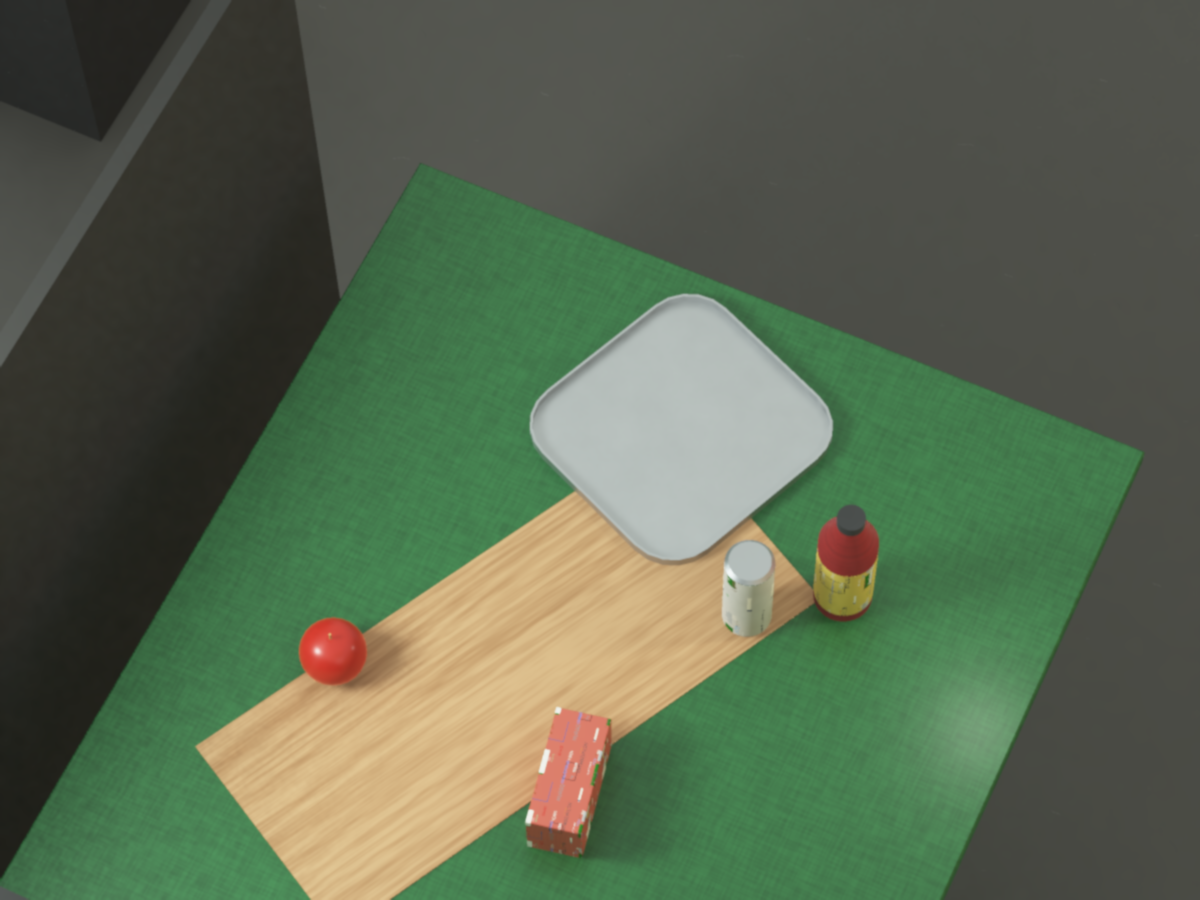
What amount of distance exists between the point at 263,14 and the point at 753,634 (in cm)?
85.3

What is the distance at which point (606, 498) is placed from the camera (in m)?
3.83

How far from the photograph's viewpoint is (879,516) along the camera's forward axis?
382.5 cm

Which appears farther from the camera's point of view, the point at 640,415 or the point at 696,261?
the point at 696,261

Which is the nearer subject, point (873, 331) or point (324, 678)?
point (324, 678)

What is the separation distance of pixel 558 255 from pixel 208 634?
599 millimetres

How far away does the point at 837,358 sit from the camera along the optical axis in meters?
3.92

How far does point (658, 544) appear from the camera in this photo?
3.81 meters

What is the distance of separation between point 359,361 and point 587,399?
0.851 feet

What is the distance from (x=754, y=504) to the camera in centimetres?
382.9

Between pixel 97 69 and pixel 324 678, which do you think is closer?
pixel 324 678

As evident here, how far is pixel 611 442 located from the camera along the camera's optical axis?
12.685ft

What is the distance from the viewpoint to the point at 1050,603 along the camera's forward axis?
12.383 feet

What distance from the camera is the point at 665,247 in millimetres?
5031

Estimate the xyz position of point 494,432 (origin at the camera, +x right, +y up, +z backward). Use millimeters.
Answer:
(-116, 19, -3879)

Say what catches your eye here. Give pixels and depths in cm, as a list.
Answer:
- can [748,588]: 364.8 cm
- bottle [846,565]: 365.0 cm

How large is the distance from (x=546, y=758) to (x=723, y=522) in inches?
14.27

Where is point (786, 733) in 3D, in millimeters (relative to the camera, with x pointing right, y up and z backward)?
(196, -298, -3707)
